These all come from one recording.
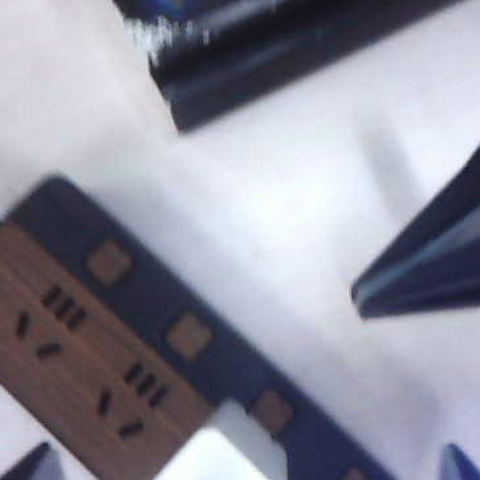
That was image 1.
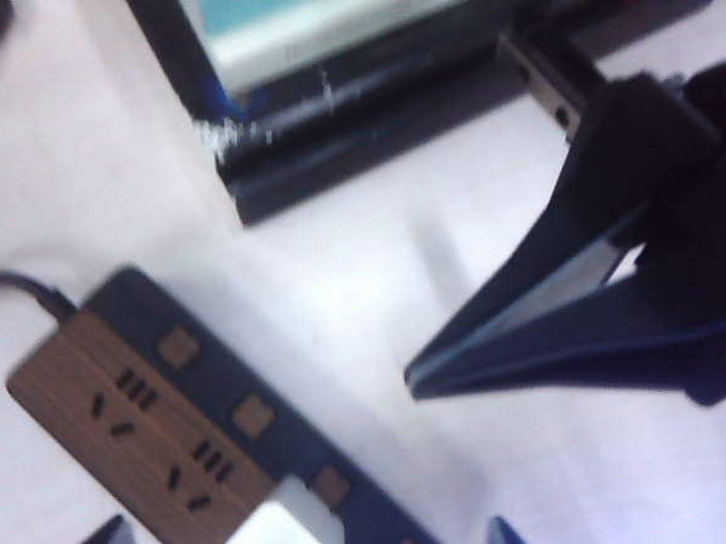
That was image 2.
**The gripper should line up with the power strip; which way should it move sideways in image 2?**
left

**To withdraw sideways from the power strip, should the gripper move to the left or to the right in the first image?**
right

